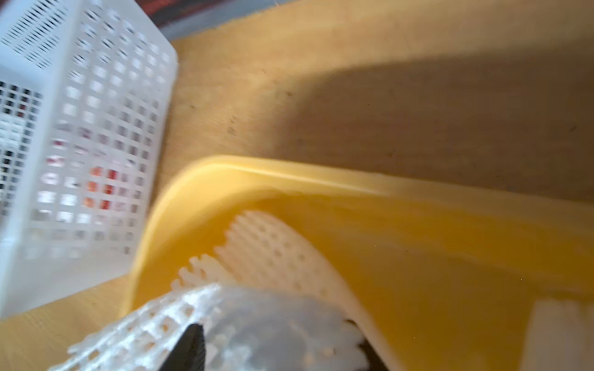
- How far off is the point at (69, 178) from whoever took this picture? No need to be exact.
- 0.18 meters.
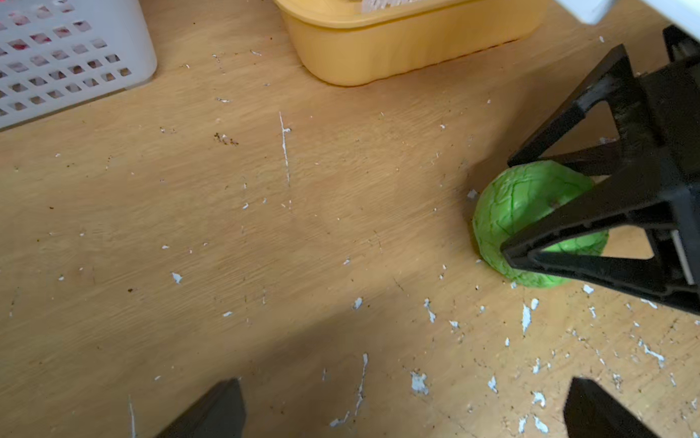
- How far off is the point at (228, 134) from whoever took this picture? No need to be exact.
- 0.25 meters.
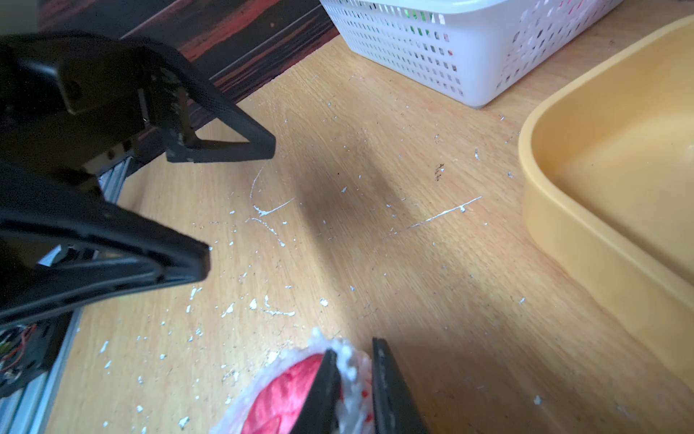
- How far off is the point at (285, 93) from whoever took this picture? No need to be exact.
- 0.43 meters.
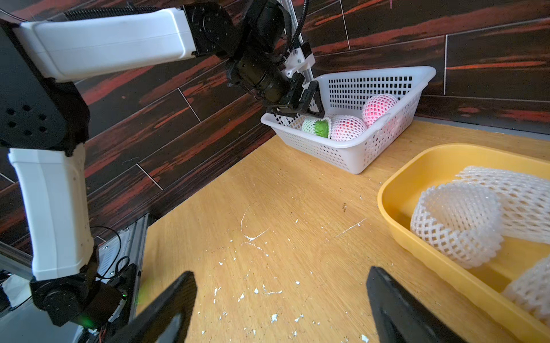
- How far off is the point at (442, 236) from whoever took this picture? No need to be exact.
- 0.19 meters.
